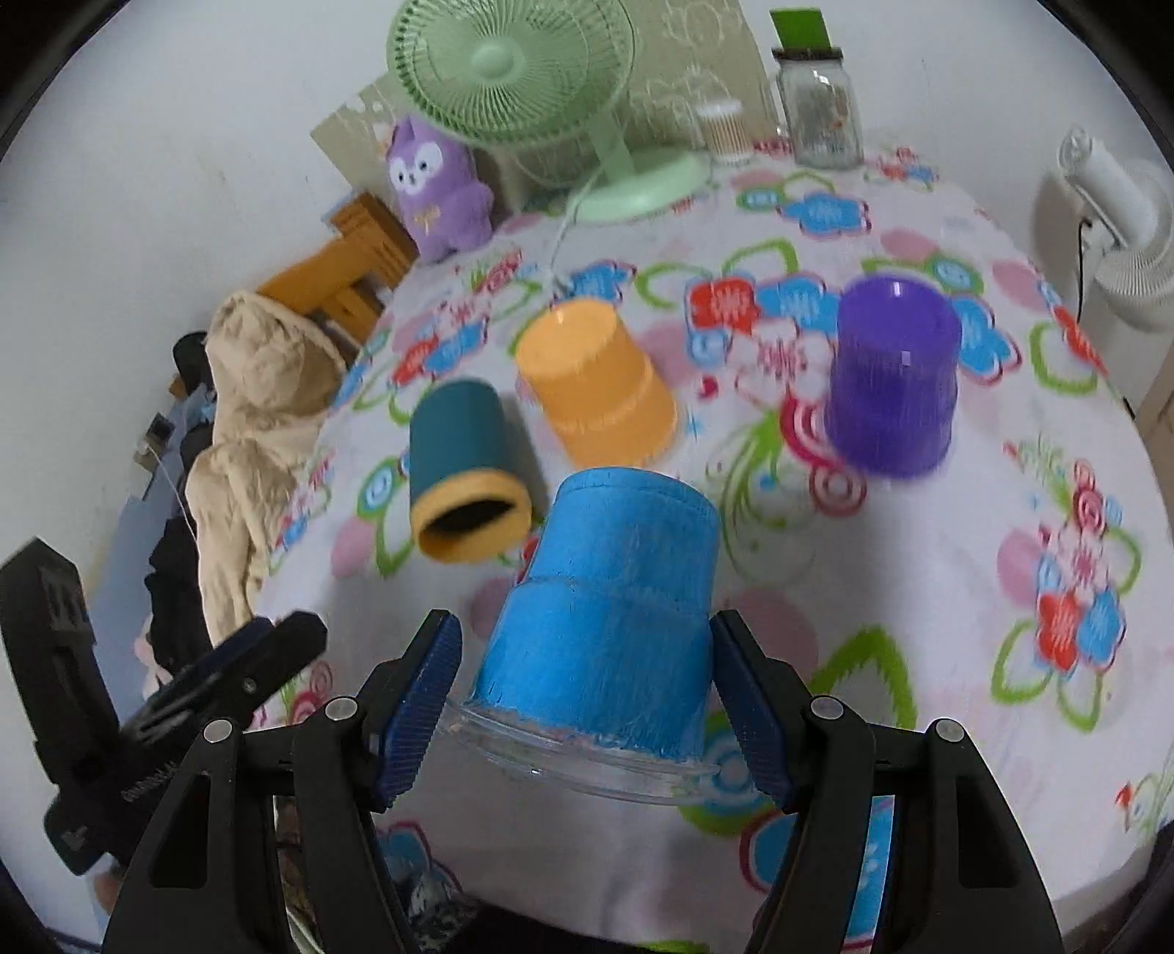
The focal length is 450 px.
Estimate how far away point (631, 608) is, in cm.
9.8
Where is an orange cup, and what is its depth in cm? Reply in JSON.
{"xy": [595, 382], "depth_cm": 19.5}
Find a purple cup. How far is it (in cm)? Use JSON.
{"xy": [892, 375], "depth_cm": 13.2}
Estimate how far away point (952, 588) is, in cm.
14.7
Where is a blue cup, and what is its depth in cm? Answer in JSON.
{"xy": [617, 610], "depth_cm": 9.7}
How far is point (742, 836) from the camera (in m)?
0.138
